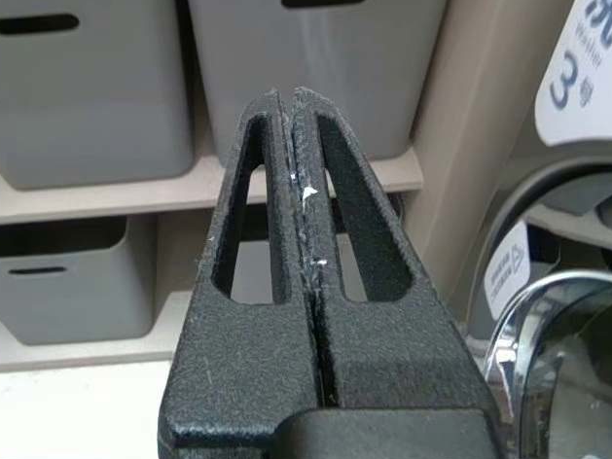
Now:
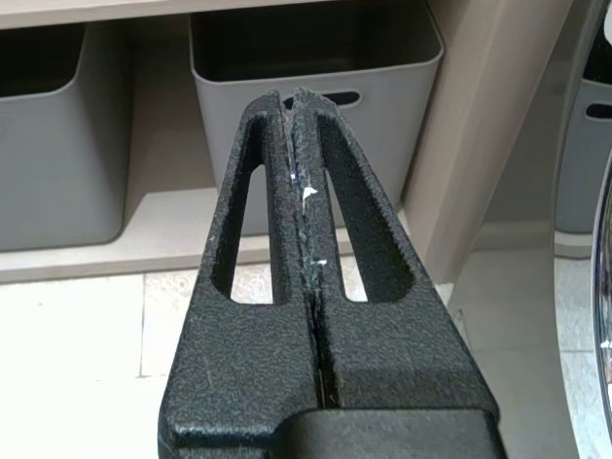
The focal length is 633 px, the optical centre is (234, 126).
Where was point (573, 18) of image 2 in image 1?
[475, 247]
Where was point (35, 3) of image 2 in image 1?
[101, 199]
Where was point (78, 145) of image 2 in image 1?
[124, 277]
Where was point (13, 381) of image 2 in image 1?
[68, 452]
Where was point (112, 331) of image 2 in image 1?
[145, 409]
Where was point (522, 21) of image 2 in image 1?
[451, 220]
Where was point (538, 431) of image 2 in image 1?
out of view
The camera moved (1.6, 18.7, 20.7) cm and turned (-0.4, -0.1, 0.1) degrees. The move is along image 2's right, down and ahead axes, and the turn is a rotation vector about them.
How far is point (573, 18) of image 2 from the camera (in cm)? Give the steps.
Same point in image 1: (475, 247)
Lens distortion: small
With the camera's turn undone = (475, 247) rotated by (0.4, 0.1, -0.1) degrees = (476, 242)
Disparity in y = 242 - 18 = 224 px
Pixels from centre = 242 - 126 = 116 px
Depth = (focal length * move down - pixels from centre * move ahead) / disparity = (633 * 18.7 - 116 * 20.7) / 224 = (11837.1 - 2401.2) / 224 = 9435.9 / 224 = 42.1 cm
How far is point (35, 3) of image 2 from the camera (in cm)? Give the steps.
Same point in image 1: (101, 199)
Lens distortion: small
With the camera's turn undone = (101, 199) rotated by (0.4, 0.1, -0.1) degrees = (102, 195)
Disparity in y = 195 - 3 = 192 px
Pixels from centre = 195 - 126 = 69 px
Depth = (focal length * move down - pixels from centre * move ahead) / disparity = (633 * 18.7 - 69 * 20.7) / 192 = (11837.1 - 1428.3) / 192 = 10408.8 / 192 = 54.2 cm
